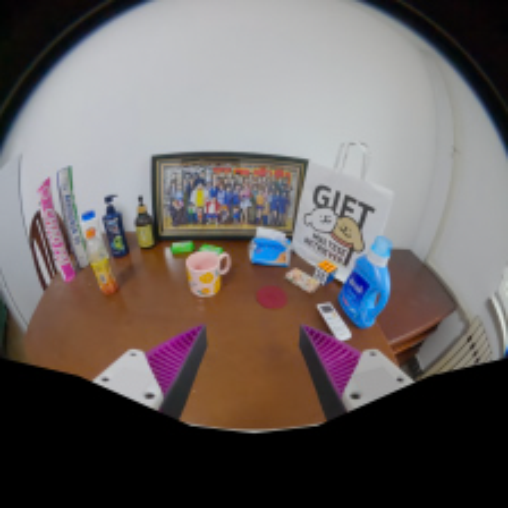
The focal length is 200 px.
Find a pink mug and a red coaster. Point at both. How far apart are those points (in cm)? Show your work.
Pink mug: at (202, 264), depth ≈ 56.9 cm
Red coaster: at (271, 298), depth ≈ 55.7 cm
Gap in the image plane ≈ 22.1 cm
Depth gap = 56.9 - 55.7 = 1.2 cm
Straight-line distance = √(gap in the image plane² + depth gap²) = √(22.1² + 1.2²) = 22.1 cm
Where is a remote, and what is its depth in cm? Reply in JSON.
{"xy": [336, 323], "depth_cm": 47.0}
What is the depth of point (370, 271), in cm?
43.2
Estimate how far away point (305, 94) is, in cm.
59.7
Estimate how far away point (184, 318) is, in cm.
46.1
